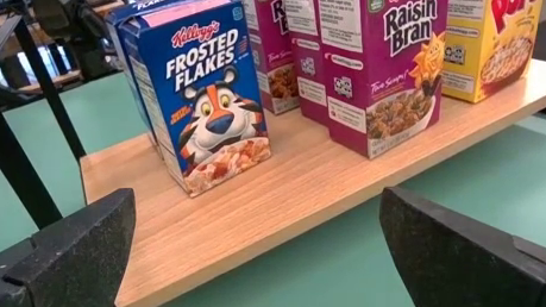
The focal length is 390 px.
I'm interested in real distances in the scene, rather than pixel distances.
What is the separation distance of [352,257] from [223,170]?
0.106m

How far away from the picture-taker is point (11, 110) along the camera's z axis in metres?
0.576

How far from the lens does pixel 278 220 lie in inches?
9.45

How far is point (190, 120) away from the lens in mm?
248

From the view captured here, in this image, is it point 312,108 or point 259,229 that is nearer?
point 259,229

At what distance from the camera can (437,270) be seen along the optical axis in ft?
0.289

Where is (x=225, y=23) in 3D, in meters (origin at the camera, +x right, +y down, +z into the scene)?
(-0.030, -0.080, 0.235)

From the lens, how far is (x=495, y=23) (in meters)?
0.282

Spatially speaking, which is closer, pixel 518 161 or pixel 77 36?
pixel 518 161

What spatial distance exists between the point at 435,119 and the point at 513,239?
0.234m

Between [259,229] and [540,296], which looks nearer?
[540,296]

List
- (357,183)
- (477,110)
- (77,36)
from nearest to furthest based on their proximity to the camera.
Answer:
(357,183), (477,110), (77,36)

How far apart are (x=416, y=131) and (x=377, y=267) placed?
3.99 inches

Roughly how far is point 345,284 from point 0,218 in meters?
0.337

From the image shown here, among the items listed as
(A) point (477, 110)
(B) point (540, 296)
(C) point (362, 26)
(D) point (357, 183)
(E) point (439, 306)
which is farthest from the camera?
(A) point (477, 110)

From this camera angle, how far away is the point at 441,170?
31.8 centimetres

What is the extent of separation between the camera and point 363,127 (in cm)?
26.4

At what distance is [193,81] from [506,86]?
250 millimetres

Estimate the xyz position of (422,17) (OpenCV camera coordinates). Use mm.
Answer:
(91, -84, 245)

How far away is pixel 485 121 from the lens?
0.962ft

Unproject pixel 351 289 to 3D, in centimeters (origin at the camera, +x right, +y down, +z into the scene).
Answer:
(4.8, 8.4, 24.6)

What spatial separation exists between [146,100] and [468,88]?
241 millimetres

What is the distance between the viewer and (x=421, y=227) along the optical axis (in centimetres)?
9.3
